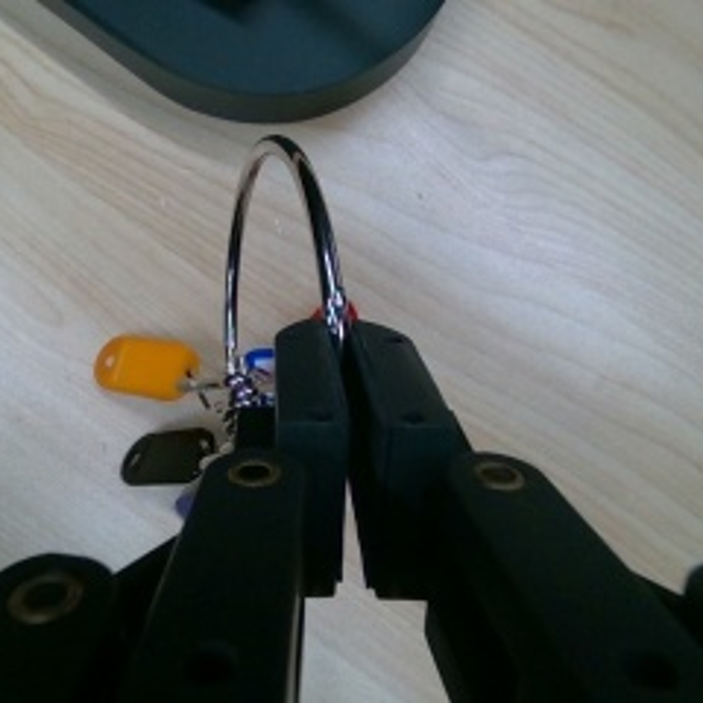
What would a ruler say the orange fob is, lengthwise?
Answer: 0.036 m
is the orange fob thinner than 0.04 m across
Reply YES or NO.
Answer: YES
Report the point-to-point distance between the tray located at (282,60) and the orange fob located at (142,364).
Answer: 0.130 m
